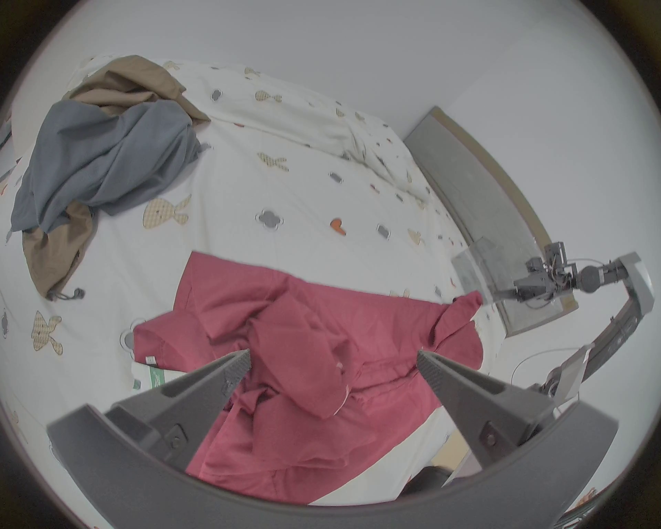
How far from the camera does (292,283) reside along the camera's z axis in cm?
21.4

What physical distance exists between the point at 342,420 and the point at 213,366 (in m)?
0.153

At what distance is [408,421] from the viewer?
0.205 metres

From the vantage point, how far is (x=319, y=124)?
1.514ft

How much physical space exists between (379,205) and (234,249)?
0.412m

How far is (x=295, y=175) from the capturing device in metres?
0.379

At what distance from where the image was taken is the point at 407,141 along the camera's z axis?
1.163m

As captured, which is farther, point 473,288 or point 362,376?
point 473,288

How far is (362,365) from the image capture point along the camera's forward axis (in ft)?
0.786

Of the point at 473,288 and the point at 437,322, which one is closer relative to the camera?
the point at 437,322

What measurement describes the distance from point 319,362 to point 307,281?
13.8 cm

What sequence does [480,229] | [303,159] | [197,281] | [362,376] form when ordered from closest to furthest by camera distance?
[197,281] < [362,376] < [303,159] < [480,229]

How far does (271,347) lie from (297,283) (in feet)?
0.281

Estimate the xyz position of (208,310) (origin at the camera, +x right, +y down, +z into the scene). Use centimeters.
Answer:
(-11.8, 4.4, 15.0)

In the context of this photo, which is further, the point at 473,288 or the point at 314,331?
the point at 473,288

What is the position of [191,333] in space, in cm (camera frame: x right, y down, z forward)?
(-13.4, 6.6, 13.9)

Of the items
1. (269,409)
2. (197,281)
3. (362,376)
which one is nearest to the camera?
(269,409)

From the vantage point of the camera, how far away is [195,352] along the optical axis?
0.129 m

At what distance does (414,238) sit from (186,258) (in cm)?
55.2

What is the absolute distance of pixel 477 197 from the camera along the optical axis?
79.6 cm

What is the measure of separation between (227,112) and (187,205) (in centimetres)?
37.6

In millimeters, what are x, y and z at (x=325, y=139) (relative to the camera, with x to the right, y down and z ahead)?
(-15, -391, 488)

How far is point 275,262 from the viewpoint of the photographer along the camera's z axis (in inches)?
10.16
